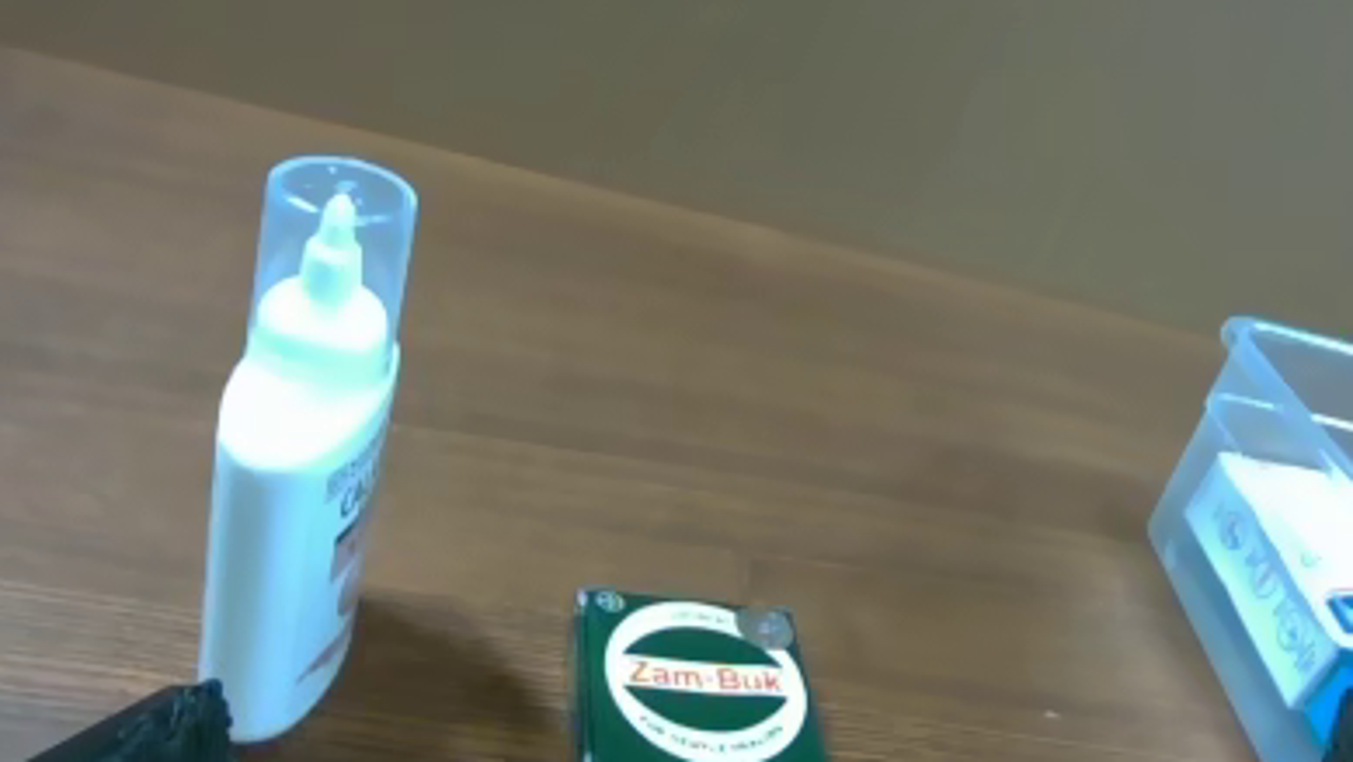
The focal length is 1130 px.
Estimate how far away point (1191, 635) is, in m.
0.427
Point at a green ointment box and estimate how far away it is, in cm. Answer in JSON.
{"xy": [700, 756], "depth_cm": 28.0}
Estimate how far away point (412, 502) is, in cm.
36.3
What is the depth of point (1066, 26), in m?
0.590
